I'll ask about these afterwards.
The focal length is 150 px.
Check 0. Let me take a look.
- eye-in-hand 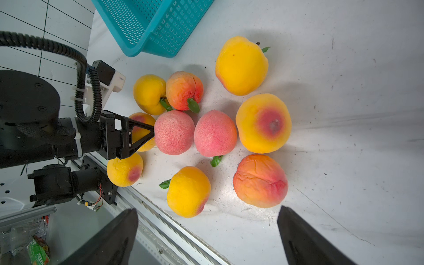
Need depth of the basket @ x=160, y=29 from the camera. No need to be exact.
Maybe 25 centimetres.
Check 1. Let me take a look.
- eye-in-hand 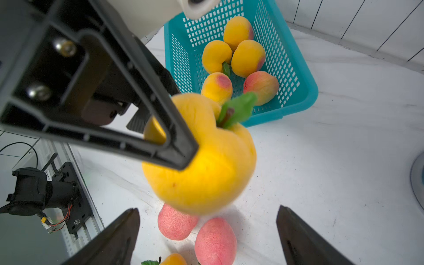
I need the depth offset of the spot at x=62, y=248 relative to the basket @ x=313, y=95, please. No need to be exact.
15 centimetres more distance.
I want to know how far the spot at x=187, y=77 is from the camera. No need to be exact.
Approximately 41 centimetres.
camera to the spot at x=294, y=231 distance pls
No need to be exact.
I'd estimate 8 centimetres.
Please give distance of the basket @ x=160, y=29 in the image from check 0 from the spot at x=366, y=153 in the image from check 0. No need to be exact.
I'd say 34 centimetres.
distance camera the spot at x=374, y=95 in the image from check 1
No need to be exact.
Roughly 30 centimetres from the viewpoint.
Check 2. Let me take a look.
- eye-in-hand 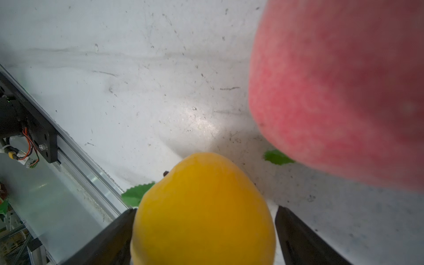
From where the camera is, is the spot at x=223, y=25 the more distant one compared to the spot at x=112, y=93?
no
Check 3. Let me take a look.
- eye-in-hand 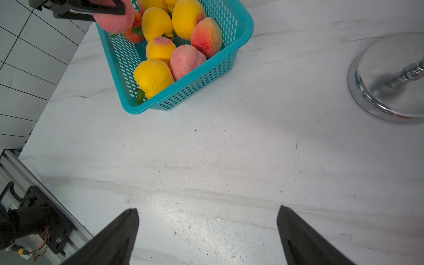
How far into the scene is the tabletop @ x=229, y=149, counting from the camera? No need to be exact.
Around 31 centimetres.
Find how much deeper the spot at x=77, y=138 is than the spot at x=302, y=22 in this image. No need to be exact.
Around 10 centimetres deeper.
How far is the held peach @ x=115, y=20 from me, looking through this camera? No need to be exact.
Around 27 centimetres.
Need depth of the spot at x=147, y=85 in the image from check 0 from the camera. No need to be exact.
I'd say 28 centimetres.
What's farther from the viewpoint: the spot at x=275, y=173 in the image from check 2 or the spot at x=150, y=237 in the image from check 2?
The more distant is the spot at x=275, y=173 in the image from check 2.
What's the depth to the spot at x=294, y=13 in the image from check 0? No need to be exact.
Depth: 23 centimetres.
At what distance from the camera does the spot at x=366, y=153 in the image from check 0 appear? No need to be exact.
Approximately 19 centimetres.
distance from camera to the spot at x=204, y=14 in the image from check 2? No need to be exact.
9 centimetres or so.
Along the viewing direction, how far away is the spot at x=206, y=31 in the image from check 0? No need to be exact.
I'd estimate 31 centimetres.
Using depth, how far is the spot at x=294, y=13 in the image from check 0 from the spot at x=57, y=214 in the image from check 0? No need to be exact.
96 centimetres
